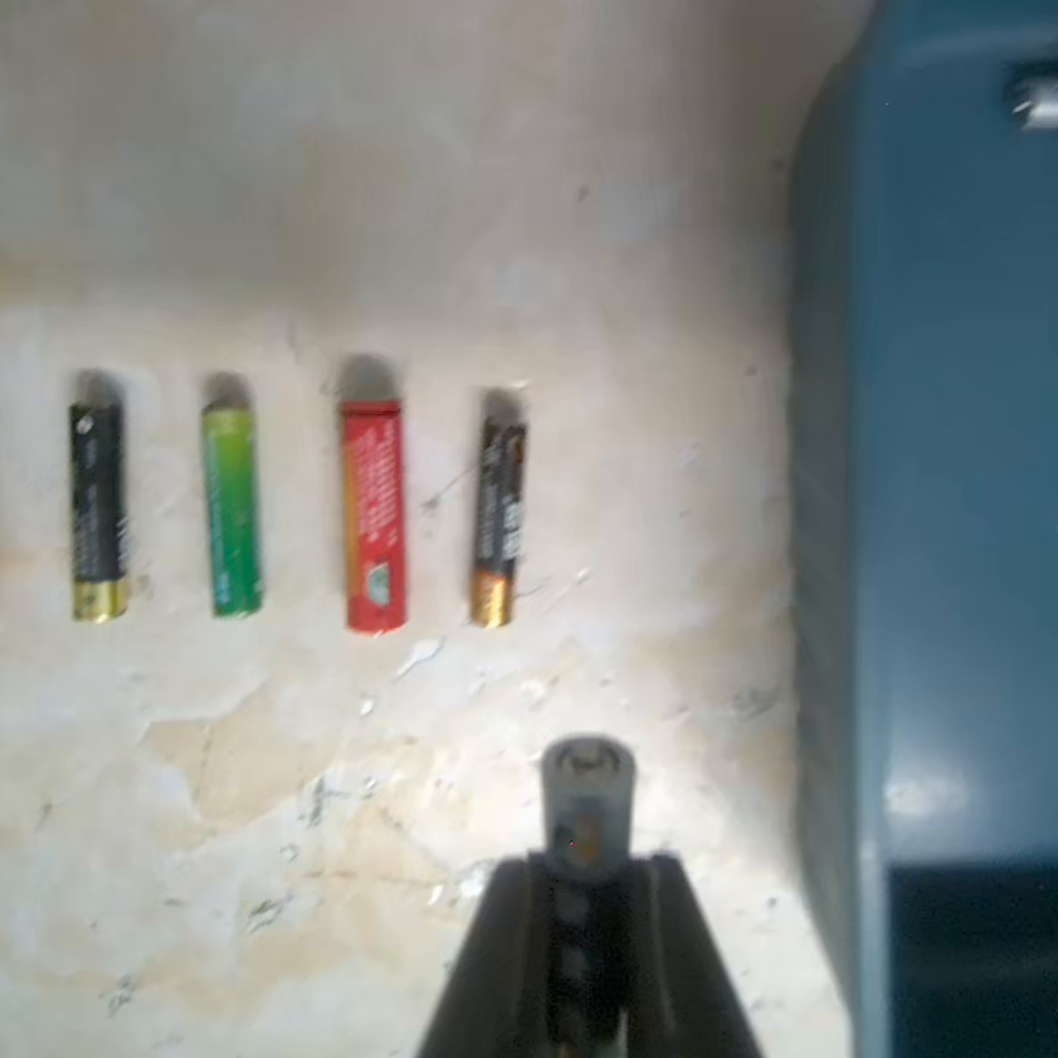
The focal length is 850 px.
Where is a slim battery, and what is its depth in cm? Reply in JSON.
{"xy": [366, 418], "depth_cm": 17.6}
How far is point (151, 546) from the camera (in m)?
0.187
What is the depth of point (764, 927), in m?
0.213
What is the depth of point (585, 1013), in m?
0.084
